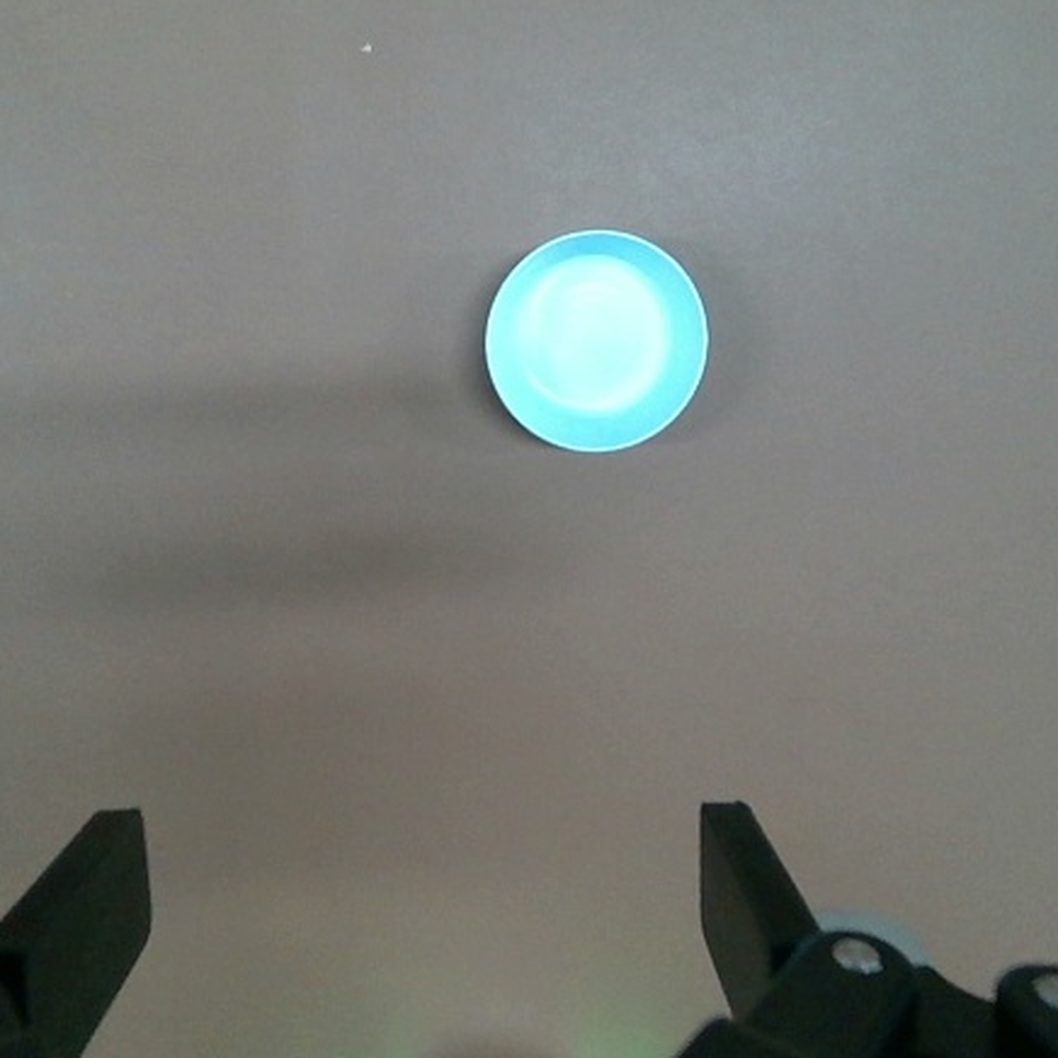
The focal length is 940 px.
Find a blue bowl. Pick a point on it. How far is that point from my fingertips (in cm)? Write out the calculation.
Where the fingertips would meet: pixel (424, 821), depth ≈ 16.4 cm
Blue bowl: pixel (600, 345), depth ≈ 54.5 cm
Forward = object depth − fingertip depth = 54.5 − 16.4 = 38.1 cm
Right of the fingertips ≈ 7.7 cm
Down from the fingertips ≈ -13.7 cm
Straight-line distance = √(forward² + right² + down²) = √(38.1² + 7.7² + (-13.7)²) = 41.2 cm
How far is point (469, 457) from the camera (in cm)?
56.8
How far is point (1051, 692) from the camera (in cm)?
58.3
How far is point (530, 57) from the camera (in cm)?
51.2
